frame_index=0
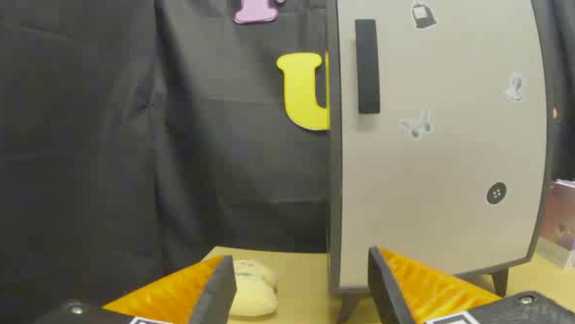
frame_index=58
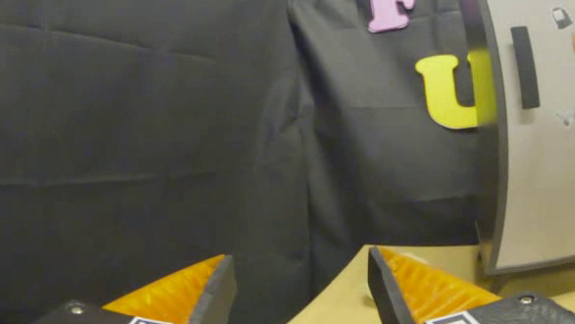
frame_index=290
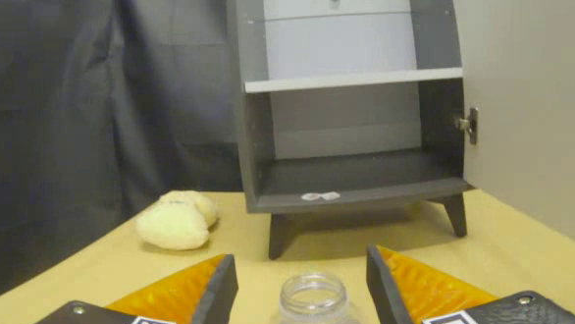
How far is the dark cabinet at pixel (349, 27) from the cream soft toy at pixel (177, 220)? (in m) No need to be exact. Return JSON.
{"value_m": 0.58}
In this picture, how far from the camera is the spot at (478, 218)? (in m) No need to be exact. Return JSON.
{"value_m": 0.53}
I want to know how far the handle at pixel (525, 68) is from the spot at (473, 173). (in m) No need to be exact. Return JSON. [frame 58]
{"value_m": 0.67}
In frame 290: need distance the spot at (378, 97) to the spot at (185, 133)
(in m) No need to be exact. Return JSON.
{"value_m": 0.64}
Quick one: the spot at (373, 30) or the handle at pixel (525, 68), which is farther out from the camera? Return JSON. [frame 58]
{"value": "spot at (373, 30)"}
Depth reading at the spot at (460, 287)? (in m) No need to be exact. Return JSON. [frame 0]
{"value_m": 0.10}
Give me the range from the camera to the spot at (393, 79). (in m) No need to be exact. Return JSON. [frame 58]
{"value_m": 1.04}
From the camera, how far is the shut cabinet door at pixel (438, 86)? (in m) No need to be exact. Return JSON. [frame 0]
{"value_m": 0.39}
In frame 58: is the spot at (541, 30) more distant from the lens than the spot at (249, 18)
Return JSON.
{"value": false}
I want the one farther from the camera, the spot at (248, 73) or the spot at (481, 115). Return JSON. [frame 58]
{"value": "spot at (248, 73)"}
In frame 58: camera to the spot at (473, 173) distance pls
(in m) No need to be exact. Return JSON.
{"value_m": 0.94}
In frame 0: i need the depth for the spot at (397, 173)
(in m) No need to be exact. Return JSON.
{"value_m": 0.43}
